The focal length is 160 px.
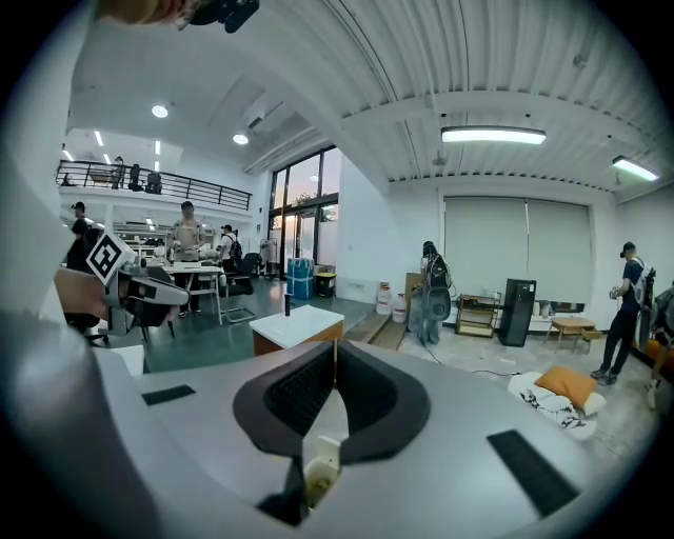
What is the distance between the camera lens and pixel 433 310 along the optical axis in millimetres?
1992

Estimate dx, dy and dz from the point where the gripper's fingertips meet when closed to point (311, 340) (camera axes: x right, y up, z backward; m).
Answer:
(-0.157, -0.394, -0.827)

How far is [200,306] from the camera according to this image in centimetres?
223.1

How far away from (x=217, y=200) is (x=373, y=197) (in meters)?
5.979

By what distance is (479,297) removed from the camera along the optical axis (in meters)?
2.285

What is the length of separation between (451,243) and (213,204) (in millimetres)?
7632

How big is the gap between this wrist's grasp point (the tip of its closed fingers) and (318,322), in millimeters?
1101

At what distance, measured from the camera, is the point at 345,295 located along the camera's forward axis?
3616 millimetres

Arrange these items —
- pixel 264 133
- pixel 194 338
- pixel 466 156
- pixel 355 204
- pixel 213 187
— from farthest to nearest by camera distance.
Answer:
pixel 213 187, pixel 264 133, pixel 355 204, pixel 466 156, pixel 194 338

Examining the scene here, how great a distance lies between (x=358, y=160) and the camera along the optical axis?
2.069m

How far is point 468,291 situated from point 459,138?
2488 mm

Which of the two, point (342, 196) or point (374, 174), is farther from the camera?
point (342, 196)

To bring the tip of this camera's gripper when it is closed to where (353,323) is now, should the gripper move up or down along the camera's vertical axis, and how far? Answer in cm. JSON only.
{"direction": "down", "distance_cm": 79.0}

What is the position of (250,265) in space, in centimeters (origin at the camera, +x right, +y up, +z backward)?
(-128.7, 3.7, -217.9)

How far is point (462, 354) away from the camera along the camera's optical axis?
171.0cm

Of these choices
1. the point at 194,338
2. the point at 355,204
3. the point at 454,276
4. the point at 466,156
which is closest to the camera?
the point at 194,338

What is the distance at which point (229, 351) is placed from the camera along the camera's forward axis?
130.2cm

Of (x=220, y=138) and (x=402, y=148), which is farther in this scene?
(x=220, y=138)

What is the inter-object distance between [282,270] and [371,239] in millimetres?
3492

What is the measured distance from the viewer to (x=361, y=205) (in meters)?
3.529

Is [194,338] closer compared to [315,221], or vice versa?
[194,338]

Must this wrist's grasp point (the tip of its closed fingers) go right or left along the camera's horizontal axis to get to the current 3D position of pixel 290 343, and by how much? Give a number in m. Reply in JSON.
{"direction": "left", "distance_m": 0.256}

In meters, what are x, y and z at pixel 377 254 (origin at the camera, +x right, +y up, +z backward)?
(0.847, 0.301, -3.347)

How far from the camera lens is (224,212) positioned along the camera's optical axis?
5.487m

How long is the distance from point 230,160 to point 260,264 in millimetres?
4634

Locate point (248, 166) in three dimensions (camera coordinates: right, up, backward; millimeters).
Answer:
(-3839, 4349, -5648)

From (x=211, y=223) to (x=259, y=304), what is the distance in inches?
196.46
